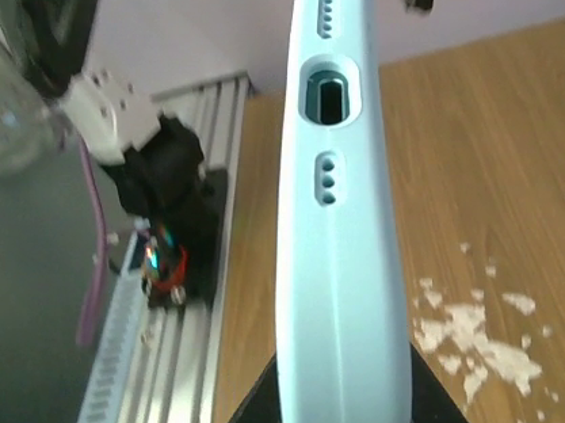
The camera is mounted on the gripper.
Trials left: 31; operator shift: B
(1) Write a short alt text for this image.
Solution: Pale blue robot part above a wooden surface
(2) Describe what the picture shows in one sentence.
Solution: A long pale blue part with holes in it extends over a wooden surface scattered with white flakes, with blurry black and white machinery and ridged metal rails on the left.
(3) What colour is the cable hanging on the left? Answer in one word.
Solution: Purple
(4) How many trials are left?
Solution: 31 trials
(5) What's the z-distance of the spot at (336,254) from the camera (millimetres)? Number only.
Solution: 52
